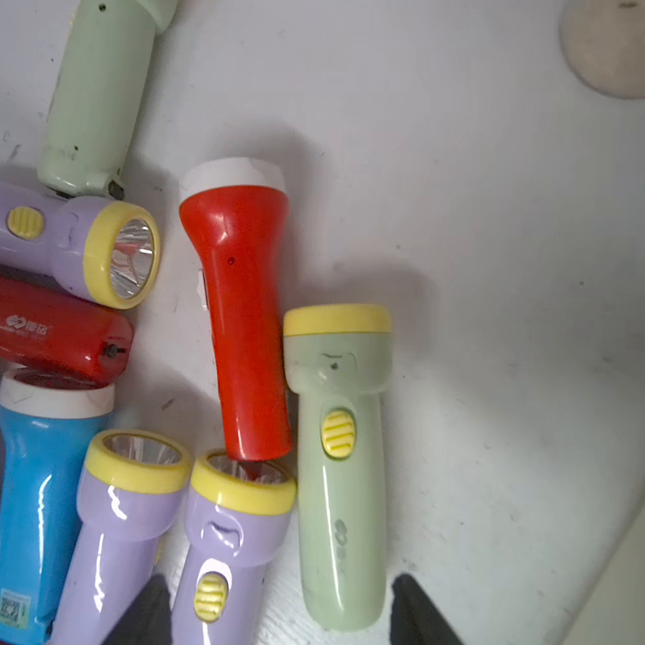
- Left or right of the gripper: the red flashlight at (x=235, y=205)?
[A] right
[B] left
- B
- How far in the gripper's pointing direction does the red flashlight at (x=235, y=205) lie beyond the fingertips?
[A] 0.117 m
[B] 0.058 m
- A
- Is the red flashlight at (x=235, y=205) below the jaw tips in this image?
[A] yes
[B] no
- B
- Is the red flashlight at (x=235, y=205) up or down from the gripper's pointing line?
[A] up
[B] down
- A
